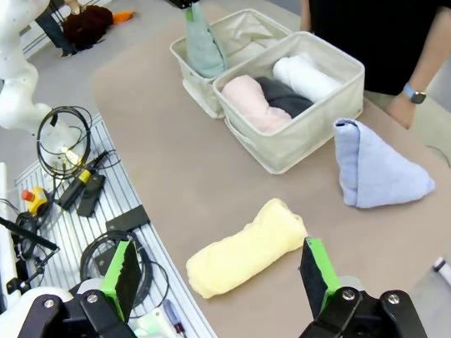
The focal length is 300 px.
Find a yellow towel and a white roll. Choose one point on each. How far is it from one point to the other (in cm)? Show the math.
Yellow towel: at (219, 267), depth ≈ 49.8 cm
White roll: at (295, 71), depth ≈ 69.8 cm
Offset across the image ≈ 43.6 cm
Depth offset = 69.8 - 49.8 = 20.0 cm
Distance = √(offset across the image² + depth offset²) = √(43.6² + 20.0²) = 48.0 cm
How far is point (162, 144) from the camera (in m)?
0.781
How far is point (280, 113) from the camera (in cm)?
62.3
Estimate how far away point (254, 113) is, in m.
0.624
